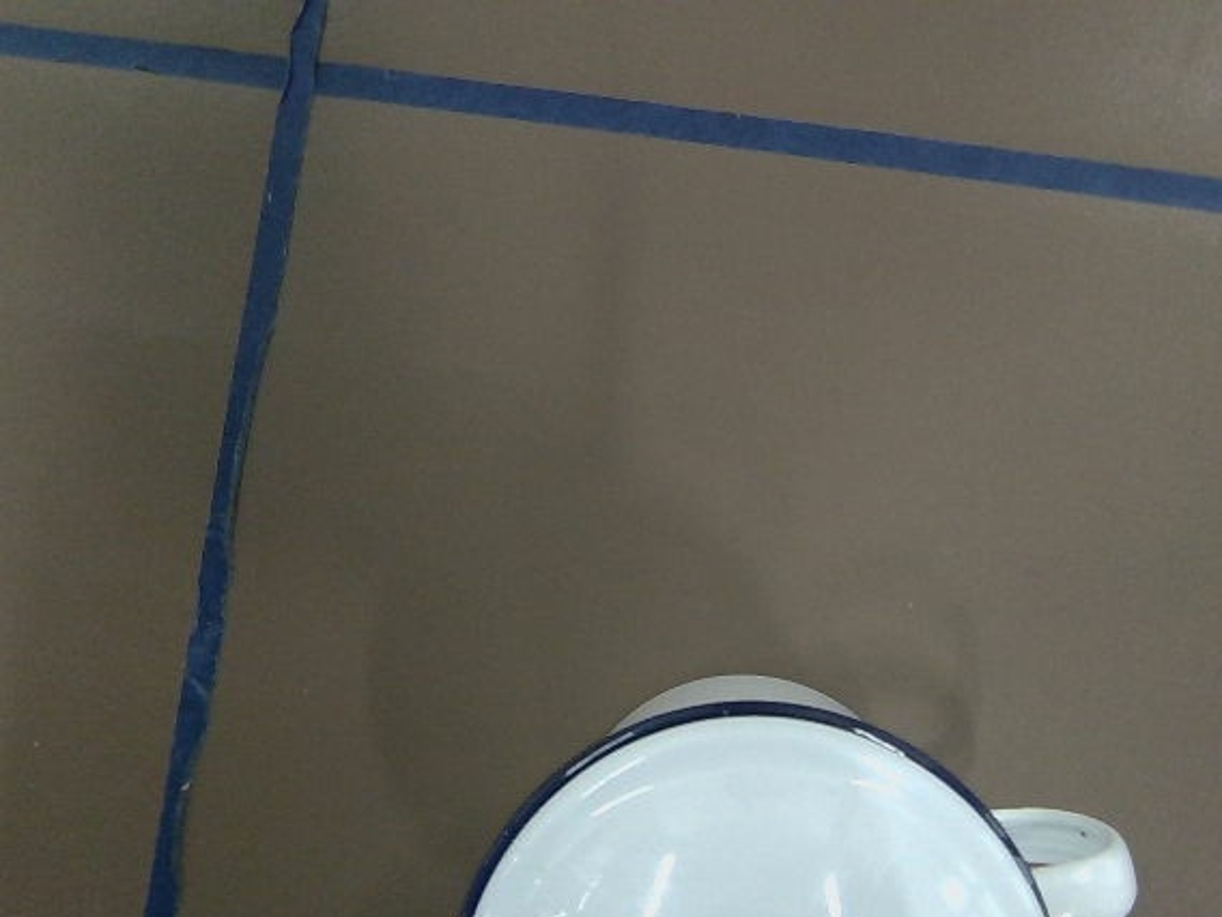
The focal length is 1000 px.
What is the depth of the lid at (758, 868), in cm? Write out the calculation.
True size ≈ 9.5 cm
Endpoints: (485, 868), (1027, 868)
Size in the image = 1027 - 485 = 542 px
Distance = focal length * true size / size in the image = 1000 * 9.5 / 542 = 17.5 cm
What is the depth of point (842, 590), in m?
0.280
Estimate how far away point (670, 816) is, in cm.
17.1
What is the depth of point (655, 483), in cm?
28.3
